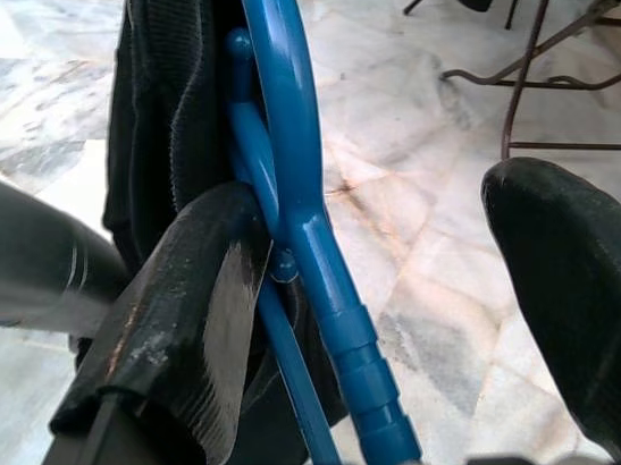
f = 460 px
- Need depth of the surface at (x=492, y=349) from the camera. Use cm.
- 97.8 cm
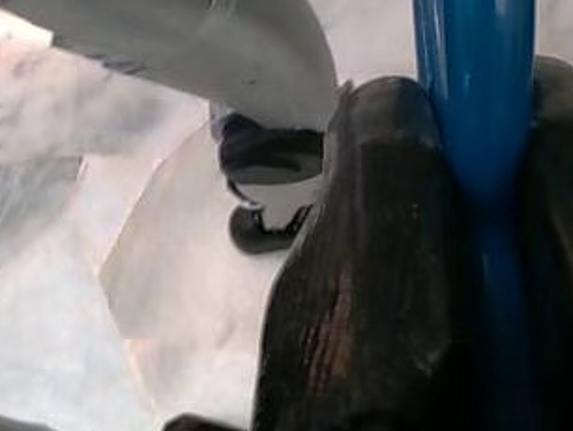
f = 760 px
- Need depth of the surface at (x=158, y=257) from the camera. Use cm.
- 92.2 cm
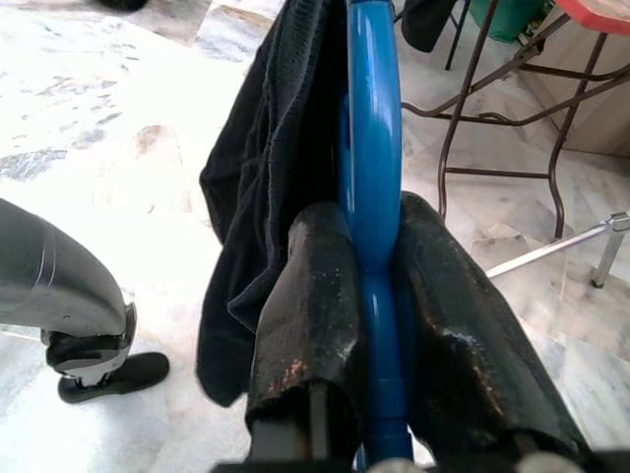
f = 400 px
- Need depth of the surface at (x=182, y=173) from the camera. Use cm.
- 110.7 cm
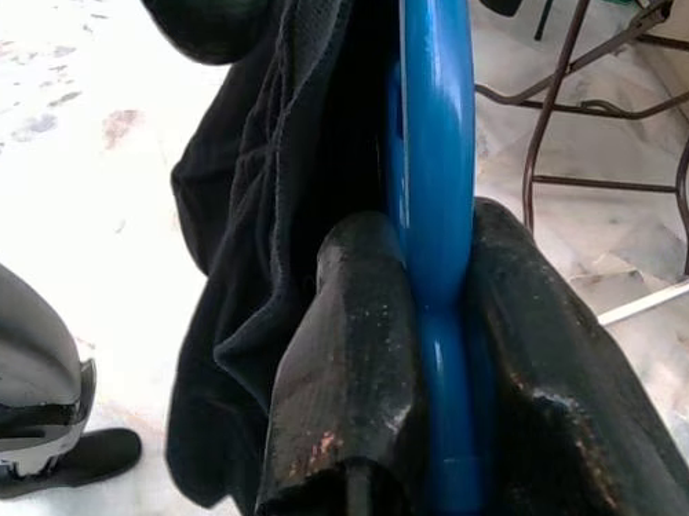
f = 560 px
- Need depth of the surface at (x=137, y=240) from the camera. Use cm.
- 101.7 cm
